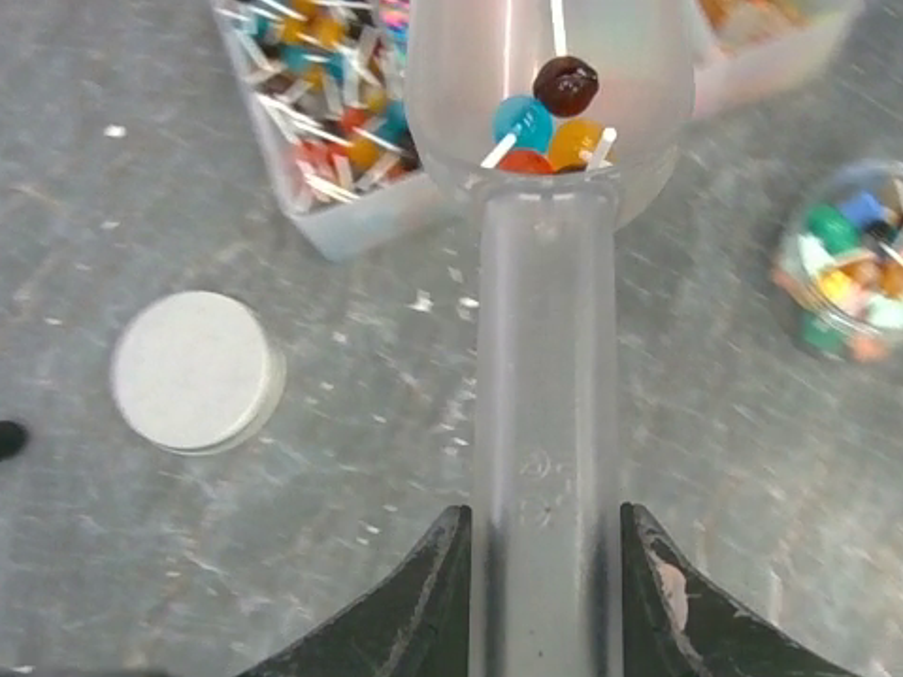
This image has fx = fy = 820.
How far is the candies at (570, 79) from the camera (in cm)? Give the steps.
Physical size ≈ 1.3 cm
Endpoints: (546, 110), (584, 63)
Size in pixels = √((584 - 546)² + (110 - 63)²) = 60 px
Distance from the camera = focal length × physical size / size in pixels = 820 × 1.3 / 60 = 17.8 cm
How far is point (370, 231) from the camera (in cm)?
41.7
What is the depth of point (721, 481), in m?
0.401
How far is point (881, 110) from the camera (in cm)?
43.3
